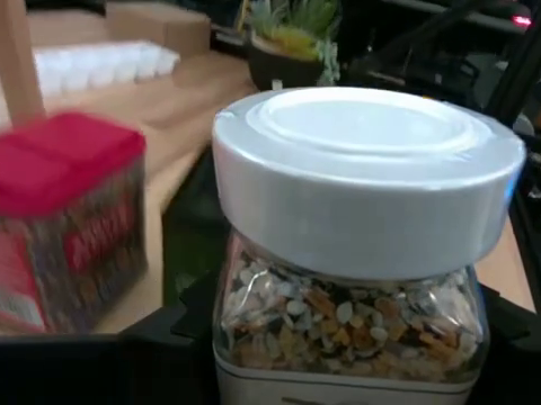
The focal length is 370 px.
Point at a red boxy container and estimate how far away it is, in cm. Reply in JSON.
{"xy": [38, 187], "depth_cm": 11.6}
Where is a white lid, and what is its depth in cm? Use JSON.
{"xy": [321, 203], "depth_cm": 4.7}
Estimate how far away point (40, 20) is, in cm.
55.0
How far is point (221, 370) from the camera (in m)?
0.062
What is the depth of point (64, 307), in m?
0.144
